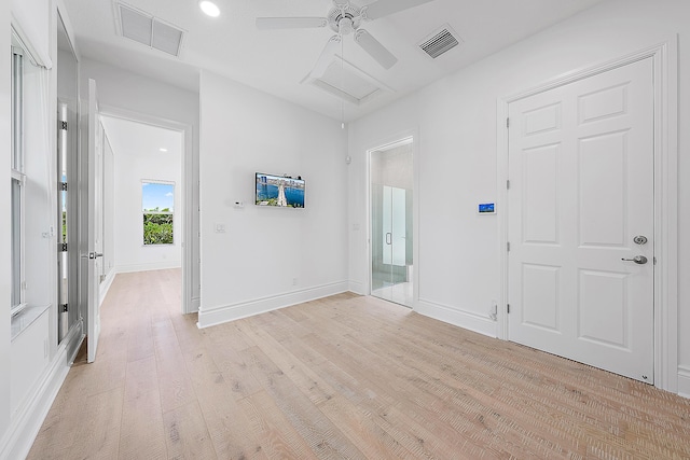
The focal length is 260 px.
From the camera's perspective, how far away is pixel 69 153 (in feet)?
8.29

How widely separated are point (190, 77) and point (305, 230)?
2.46 metres

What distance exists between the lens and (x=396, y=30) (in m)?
2.40

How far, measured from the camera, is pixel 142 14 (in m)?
2.23

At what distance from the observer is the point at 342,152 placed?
15.0ft

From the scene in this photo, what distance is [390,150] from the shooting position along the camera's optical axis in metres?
4.36

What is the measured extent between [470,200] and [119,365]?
12.4 ft

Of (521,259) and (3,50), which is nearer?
(3,50)

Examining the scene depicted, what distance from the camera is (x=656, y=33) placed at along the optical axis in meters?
1.90

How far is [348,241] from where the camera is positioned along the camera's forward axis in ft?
15.3

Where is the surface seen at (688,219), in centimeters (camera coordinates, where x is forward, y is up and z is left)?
(180, 8, -241)

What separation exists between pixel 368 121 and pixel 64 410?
456cm

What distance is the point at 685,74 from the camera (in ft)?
5.90

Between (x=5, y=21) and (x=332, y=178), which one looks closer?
(x=5, y=21)

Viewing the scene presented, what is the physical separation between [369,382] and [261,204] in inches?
98.8

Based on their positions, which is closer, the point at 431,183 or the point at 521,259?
the point at 521,259

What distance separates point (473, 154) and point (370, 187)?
1.81 m

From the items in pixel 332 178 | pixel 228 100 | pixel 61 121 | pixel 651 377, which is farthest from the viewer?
pixel 332 178

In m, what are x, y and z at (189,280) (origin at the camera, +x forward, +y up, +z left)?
(3.53, -0.70, 2.15)

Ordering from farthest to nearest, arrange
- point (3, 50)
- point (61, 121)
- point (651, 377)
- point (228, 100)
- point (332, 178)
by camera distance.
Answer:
point (332, 178), point (228, 100), point (61, 121), point (651, 377), point (3, 50)

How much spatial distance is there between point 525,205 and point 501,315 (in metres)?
1.16

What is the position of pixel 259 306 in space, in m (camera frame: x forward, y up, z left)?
(3.50, -1.04, 1.17)

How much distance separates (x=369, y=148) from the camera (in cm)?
425
